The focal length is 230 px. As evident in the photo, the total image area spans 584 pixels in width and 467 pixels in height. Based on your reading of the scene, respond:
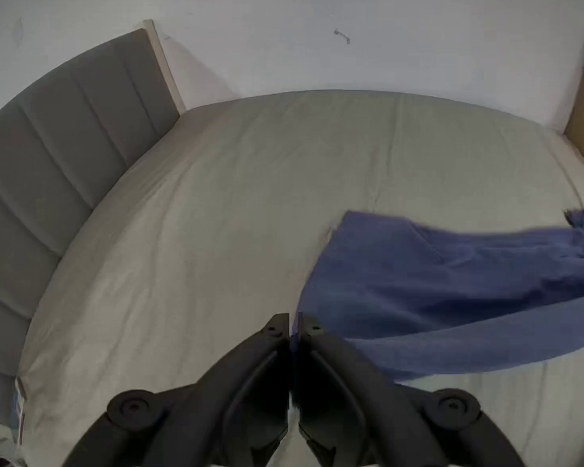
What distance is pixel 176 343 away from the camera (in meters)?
0.211

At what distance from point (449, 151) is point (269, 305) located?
0.400 meters

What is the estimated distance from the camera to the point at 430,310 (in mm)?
187

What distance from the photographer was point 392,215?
270mm

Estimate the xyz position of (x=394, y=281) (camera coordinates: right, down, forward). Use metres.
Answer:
(0.102, 0.049, 0.210)

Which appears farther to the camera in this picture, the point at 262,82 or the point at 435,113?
the point at 262,82

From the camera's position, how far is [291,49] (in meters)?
0.508

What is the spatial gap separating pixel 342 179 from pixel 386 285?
0.575 ft

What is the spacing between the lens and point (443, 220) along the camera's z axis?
253mm

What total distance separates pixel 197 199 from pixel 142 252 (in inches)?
4.90

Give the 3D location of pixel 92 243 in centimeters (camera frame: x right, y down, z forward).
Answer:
(-39.7, 2.5, 33.9)

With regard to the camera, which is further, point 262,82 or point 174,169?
point 262,82

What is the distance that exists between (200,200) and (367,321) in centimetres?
29.8

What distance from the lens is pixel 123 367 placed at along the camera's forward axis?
19.4 cm

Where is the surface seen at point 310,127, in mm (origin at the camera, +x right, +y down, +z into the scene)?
(38, -221, 438)

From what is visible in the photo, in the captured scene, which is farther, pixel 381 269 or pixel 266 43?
pixel 266 43

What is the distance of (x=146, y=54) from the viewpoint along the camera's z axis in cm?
46.0

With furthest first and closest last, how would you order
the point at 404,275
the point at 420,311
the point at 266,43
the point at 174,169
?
the point at 266,43, the point at 174,169, the point at 404,275, the point at 420,311

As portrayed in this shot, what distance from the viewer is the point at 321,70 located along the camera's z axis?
547 millimetres

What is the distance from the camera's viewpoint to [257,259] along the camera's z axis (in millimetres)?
264

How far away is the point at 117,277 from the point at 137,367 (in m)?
0.149

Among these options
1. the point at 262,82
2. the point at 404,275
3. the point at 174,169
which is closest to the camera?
the point at 404,275

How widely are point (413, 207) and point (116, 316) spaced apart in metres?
0.429
